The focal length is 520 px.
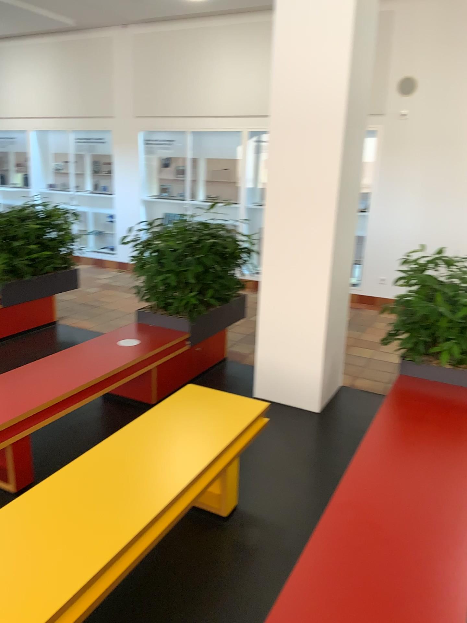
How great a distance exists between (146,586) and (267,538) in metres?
0.59

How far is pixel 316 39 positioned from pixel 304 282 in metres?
1.48

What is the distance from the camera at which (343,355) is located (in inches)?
189

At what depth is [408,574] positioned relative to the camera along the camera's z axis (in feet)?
5.24

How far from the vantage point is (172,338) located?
149 inches

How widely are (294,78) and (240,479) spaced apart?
2.41 m

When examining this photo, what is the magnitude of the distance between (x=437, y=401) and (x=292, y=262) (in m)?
1.26

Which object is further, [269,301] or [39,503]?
[269,301]

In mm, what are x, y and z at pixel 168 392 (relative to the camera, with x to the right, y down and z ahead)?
(-474, 638, 3791)

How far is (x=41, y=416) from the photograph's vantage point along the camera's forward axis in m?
2.66

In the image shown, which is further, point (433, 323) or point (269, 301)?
point (269, 301)

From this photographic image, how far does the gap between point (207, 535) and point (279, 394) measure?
4.91 feet

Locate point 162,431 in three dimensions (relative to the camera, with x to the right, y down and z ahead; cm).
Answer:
(-32, 58, 239)

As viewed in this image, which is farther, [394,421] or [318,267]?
[318,267]

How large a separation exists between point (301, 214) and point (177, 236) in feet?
3.29

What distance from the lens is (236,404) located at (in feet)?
8.86

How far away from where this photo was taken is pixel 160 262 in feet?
12.4

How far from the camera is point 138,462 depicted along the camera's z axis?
2139mm

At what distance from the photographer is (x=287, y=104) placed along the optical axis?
3.25 m

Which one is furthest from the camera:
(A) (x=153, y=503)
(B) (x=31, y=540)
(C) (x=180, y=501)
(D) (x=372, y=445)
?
(D) (x=372, y=445)

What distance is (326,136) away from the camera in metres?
3.16

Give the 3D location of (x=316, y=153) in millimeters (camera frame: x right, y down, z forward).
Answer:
(522, -943, 3225)

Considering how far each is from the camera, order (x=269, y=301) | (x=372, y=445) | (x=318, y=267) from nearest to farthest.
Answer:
(x=372, y=445) → (x=318, y=267) → (x=269, y=301)
